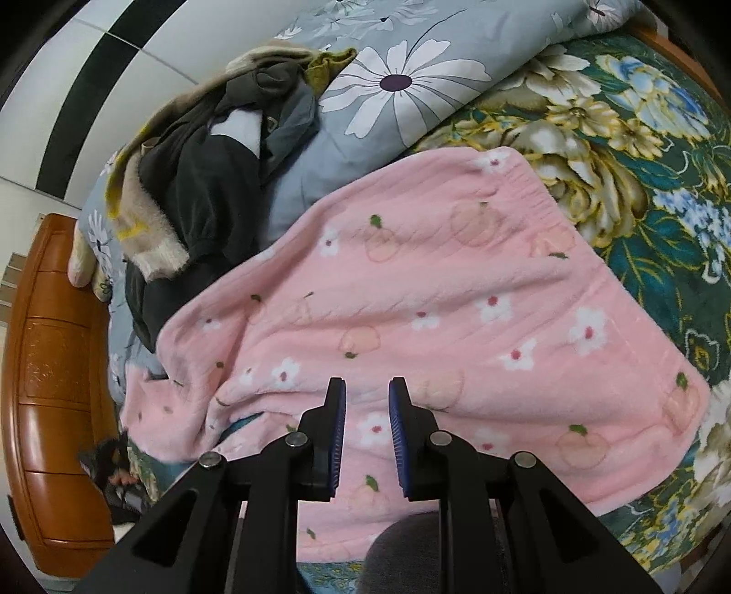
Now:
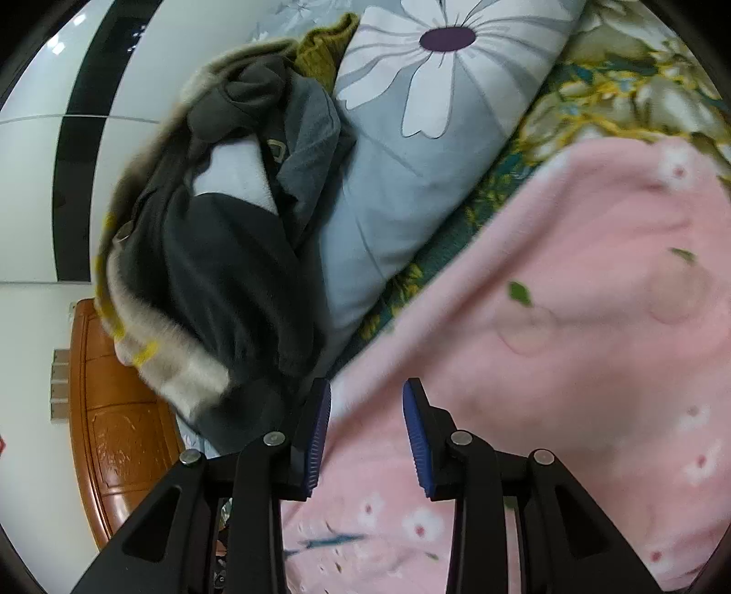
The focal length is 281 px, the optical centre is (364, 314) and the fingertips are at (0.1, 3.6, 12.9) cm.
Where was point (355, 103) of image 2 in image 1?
[327, 109]
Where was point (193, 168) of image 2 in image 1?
[214, 118]
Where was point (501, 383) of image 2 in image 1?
[360, 277]
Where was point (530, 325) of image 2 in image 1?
[383, 242]
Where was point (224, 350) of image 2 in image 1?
[195, 231]
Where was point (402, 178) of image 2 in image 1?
[335, 156]
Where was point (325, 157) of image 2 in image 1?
[296, 134]
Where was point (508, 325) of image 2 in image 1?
[371, 241]
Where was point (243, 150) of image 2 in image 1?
[251, 117]
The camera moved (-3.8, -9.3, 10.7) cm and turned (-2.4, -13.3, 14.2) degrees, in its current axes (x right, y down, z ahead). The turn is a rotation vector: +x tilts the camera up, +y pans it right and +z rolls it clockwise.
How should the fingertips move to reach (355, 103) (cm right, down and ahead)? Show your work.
In image 1: (327, 109)
Lens distortion: too large to triangulate
Estimated depth ≈ 17.5 cm
Right of the camera ≈ -0.8 cm
Down from the camera ≈ -16.6 cm
From the fingertips = (right, down, depth) - fingertips = (-0.8, -16.6, 17.5) - (0.1, 3.6, 12.9) = (-0.9, -20.2, 4.6) cm
Would closing now pinch that exact spot? no
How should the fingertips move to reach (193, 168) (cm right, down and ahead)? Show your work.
In image 1: (214, 118)
Lens distortion: too large to triangulate
Estimated depth ≈ 19.8 cm
Right of the camera ≈ -15.9 cm
Down from the camera ≈ -13.5 cm
From the fingertips = (right, down, depth) - fingertips = (-15.9, -13.5, 19.8) - (0.1, 3.6, 12.9) = (-16.0, -17.1, 6.9) cm
Would closing now pinch that exact spot? no
